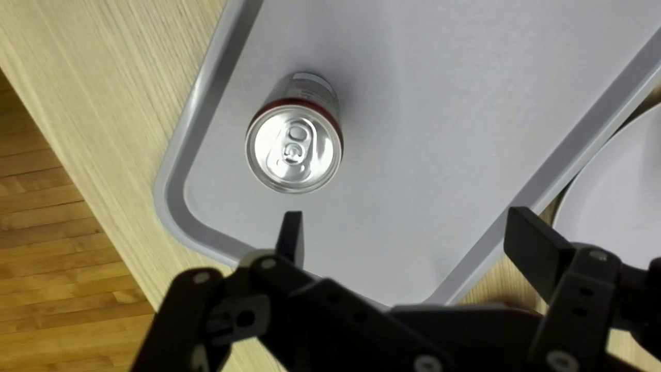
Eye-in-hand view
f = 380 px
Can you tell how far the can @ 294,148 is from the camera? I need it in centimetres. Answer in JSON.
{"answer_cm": 21.0}

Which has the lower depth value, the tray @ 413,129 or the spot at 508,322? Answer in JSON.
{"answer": "spot at 508,322"}

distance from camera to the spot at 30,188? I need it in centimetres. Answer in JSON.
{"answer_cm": 114.3}

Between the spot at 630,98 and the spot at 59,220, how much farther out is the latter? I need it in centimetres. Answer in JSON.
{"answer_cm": 90.1}

